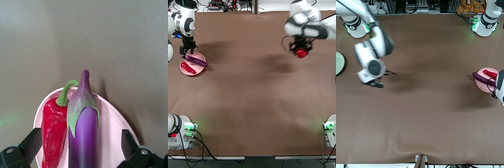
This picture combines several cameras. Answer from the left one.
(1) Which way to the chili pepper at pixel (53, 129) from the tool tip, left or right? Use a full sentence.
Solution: To bring the tool in line with the chili pepper at pixel (53, 129), nudge it left.
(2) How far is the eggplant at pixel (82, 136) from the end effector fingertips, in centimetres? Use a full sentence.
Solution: The separation between the fingertips and the eggplant at pixel (82, 136) measures 2.2 cm.
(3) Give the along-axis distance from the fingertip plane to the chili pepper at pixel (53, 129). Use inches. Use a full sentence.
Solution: The chili pepper at pixel (53, 129) lies ahead of the gripper tips, along the gripper axis, by 1.5 in.
